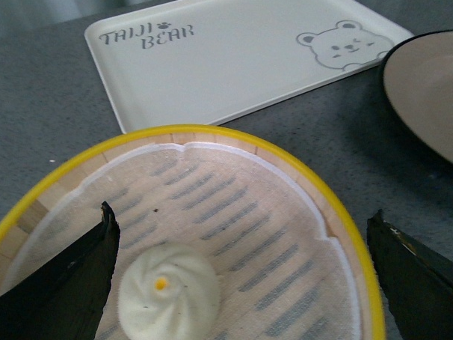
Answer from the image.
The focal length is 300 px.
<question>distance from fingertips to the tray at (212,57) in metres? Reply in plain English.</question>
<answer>It measures 0.329 m.</answer>
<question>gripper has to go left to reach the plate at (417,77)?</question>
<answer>No</answer>
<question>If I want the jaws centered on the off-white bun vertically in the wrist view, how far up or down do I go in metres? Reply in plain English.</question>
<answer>Approximately 0.063 m down.</answer>
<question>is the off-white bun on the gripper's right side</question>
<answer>No</answer>
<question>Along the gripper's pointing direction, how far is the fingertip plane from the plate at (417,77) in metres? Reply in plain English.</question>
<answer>0.228 m along the approach axis.</answer>
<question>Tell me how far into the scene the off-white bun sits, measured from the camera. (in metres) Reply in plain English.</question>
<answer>Approximately 0.152 m.</answer>
